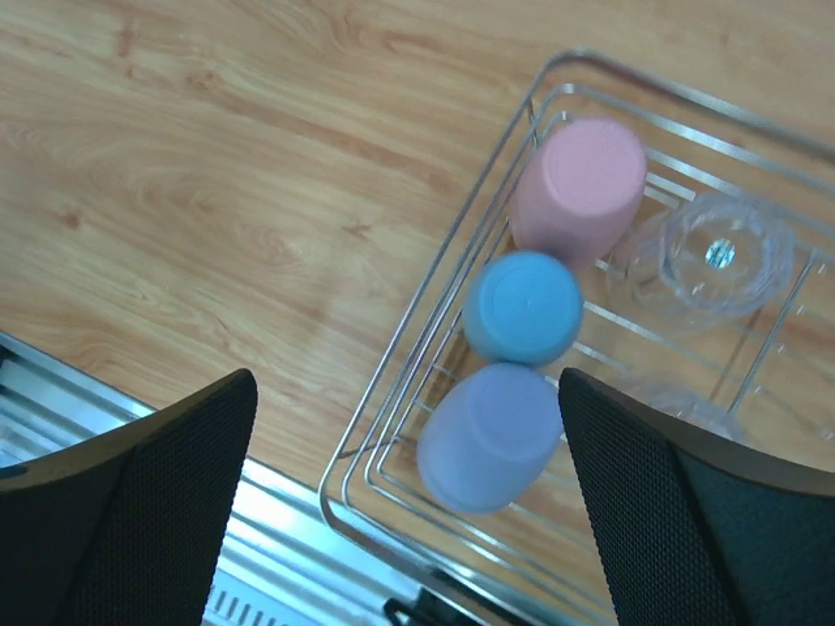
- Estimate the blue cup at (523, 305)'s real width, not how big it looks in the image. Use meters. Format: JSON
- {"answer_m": 0.063}
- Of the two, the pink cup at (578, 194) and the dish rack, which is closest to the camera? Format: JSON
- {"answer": "pink cup"}
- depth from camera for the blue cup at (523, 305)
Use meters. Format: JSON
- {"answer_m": 0.256}
